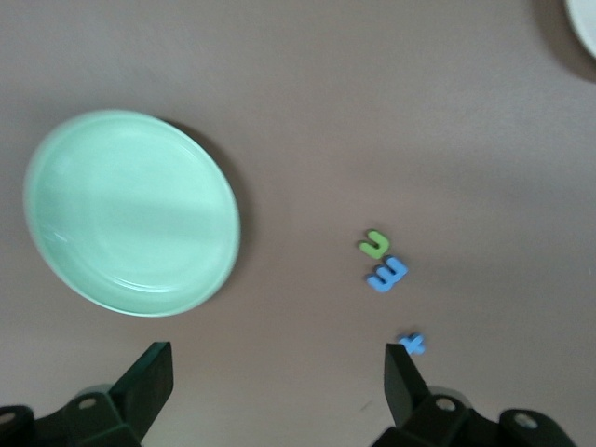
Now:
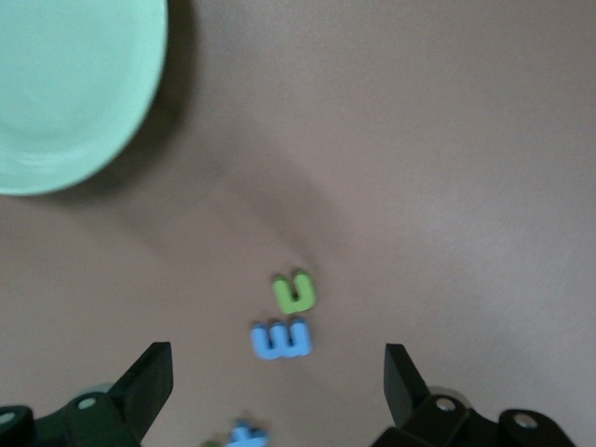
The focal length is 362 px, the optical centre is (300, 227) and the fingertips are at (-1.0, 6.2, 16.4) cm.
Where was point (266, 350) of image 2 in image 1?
[383, 285]
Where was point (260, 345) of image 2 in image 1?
[377, 285]
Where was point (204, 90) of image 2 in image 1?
[253, 185]
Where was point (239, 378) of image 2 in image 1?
[381, 312]
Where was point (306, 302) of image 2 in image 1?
[384, 245]
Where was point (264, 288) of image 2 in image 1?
[356, 253]
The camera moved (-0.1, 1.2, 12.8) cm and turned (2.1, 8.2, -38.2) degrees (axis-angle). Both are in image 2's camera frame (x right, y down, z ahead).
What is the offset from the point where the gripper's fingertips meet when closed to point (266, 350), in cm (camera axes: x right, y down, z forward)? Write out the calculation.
In image 1: (383, 285)
Lens distortion: small
With the camera's turn undone = (383, 285) rotated by (-2.1, -8.2, 38.2) degrees = (277, 319)
Shift in y = 319 − 350 = -31 px
Pixels from centre = 319 − 227 = 92 px
Depth = (focal length × move down − pixels from centre × move ahead) / shift = (362 × 1.2 − 92 × 12.8) / (-31) = (434.4 − 1177.6) / (-31) = -743.2 / (-31) = 24.0 cm
Right of the camera = (x − centre x) × depth / focal length = (266 − 300) × 24.0 / 362 = -2.3 cm
Down from the camera = (y − centre y) × depth / focal length = (350 − 227) × 24.0 / 362 = 8.2 cm
From the fingertips = (right, down, depth) − fingertips = (-2.3, 8.2, 24.0) − (-1.0, 6.2, 16.4) = (-1.3, 2.0, 7.6) cm
Between the fingers? no
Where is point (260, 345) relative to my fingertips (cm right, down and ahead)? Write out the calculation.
In image 1: (377, 285)
Lens distortion: small
With the camera's turn undone = (377, 285) rotated by (-2.1, -8.2, 38.2) degrees = (272, 316)
Shift in y = 316 − 345 = -29 px
Pixels from centre = 316 − 227 = 89 px
Depth = (focal length × move down − pixels from centre × move ahead) / shift = (362 × 1.2 − 89 × 12.8) / (-29) = (434.4 − 1139.2) / (-29) = -704.8 / (-29) = 24.3 cm
Right of the camera = (x − centre x) × depth / focal length = (260 − 300) × 24.3 / 362 = -2.7 cm
Down from the camera = (y − centre y) × depth / focal length = (345 − 227) × 24.3 / 362 = 7.9 cm
From the fingertips = (right, down, depth) − fingertips = (-2.7, 7.9, 24.3) − (-1.0, 6.2, 16.4) = (-1.7, 1.7, 7.9) cm
Between the fingers? no
